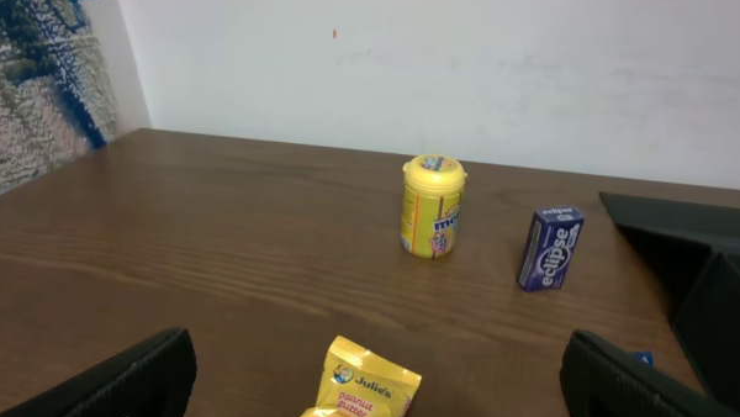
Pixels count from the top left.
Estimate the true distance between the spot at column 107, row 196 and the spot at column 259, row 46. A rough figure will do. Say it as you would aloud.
Thirty-one centimetres.
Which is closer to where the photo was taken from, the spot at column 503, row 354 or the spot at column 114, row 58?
The spot at column 503, row 354.
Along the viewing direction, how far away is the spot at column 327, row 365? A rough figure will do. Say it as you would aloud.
Twenty-six centimetres.
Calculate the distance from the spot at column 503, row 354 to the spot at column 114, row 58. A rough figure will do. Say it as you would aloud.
Seventy centimetres.
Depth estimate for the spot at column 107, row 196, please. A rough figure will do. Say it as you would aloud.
Forty-nine centimetres.
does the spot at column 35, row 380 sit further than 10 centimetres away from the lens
Yes.
